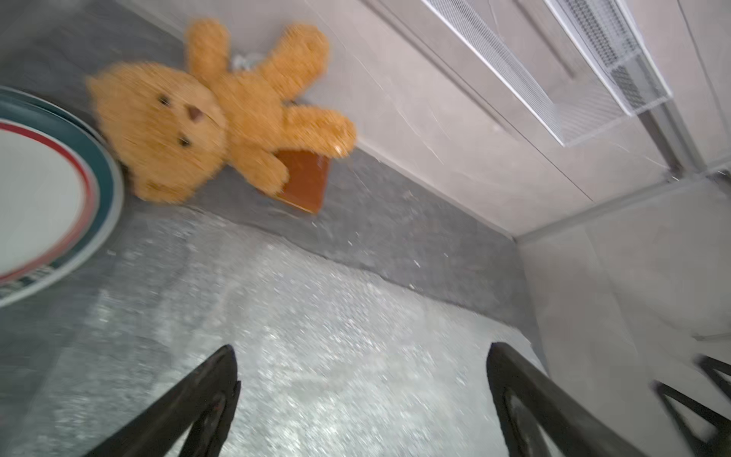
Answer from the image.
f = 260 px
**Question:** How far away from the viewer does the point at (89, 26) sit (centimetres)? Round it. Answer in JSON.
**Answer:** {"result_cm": 35}

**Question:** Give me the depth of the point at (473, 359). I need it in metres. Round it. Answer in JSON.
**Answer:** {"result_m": 0.51}

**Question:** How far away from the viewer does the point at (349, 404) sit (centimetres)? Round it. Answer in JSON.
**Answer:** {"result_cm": 34}

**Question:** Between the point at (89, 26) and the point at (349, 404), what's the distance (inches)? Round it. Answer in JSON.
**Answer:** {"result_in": 24}

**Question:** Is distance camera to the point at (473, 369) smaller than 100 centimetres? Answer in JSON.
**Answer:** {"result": true}

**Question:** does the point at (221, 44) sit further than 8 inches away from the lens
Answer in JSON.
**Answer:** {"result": true}

